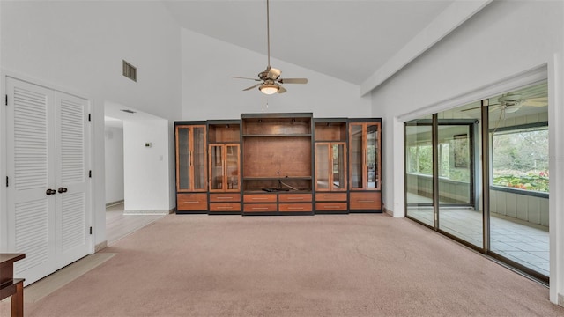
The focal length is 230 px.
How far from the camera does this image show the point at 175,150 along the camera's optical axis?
18.8 ft

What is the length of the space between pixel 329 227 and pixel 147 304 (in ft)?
10.5

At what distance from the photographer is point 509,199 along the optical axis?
3.05m

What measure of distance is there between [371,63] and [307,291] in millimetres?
4685

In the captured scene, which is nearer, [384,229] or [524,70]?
[524,70]

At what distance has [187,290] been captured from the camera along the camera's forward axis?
7.94 feet

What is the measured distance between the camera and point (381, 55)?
4.68 meters

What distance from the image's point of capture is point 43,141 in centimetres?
271

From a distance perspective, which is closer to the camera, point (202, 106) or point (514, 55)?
point (514, 55)

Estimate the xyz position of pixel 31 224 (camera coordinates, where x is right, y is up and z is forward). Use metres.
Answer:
(-2.77, -0.74, 2.59)

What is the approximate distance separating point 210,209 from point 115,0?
4.33 metres

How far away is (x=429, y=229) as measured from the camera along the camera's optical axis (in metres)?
4.36

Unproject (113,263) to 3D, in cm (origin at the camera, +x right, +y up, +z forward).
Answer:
(-222, -138, 307)

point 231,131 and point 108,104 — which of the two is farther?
point 231,131

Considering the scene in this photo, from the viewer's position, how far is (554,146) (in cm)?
211

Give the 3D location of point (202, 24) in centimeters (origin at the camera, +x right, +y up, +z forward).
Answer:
(-200, 338, 588)

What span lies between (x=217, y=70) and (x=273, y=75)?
148 inches

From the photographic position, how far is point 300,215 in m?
5.55

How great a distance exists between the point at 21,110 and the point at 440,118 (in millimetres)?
5762

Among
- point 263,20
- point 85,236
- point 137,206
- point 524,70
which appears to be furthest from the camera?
point 137,206

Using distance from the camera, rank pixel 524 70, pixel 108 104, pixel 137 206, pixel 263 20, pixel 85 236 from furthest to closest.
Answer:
pixel 137 206 → pixel 263 20 → pixel 108 104 → pixel 85 236 → pixel 524 70

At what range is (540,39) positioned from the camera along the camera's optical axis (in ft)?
7.27

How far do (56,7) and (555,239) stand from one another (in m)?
5.87
